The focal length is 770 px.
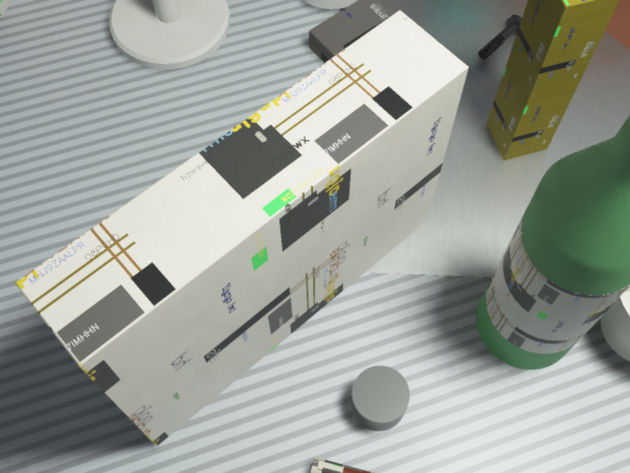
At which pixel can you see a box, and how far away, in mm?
[255, 229], 407 mm

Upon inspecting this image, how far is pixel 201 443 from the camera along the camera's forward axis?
555 millimetres

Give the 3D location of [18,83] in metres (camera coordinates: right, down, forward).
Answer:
(-0.265, -0.136, 0.695)

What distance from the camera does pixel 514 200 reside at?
640 millimetres

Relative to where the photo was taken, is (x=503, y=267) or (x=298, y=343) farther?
(x=298, y=343)

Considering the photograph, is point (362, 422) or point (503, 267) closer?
point (503, 267)

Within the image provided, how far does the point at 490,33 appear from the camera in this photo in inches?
28.28

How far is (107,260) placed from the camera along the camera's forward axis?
400mm

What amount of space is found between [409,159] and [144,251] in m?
0.185

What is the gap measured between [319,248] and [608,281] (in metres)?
0.177

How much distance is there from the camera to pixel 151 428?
516mm

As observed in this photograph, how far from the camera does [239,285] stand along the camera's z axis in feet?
1.464

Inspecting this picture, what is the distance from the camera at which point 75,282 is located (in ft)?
1.295

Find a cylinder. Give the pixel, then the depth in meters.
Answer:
(380,398), 0.540 meters

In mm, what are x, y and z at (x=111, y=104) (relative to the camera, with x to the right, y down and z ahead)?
(-180, -116, 685)

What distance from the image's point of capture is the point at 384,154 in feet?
1.508

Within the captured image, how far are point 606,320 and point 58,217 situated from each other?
0.439 metres

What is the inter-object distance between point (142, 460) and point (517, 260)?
29.6 cm
